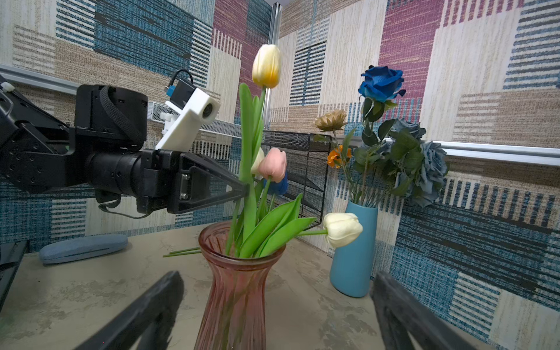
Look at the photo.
Q1. Someone meant to say 'the left one' of the white tulip at (343, 226) and the pink vase at (232, 326), as the camera sees them, but said 'the right one' by mistake. Which did they intend, the white tulip at (343, 226) or the pink vase at (232, 326)?
A1. the pink vase

Q2. Of the white tulip at (343, 226) and the pink vase at (232, 326), how many sit further left in the photo than the pink vase at (232, 326): one or none?
A2. none

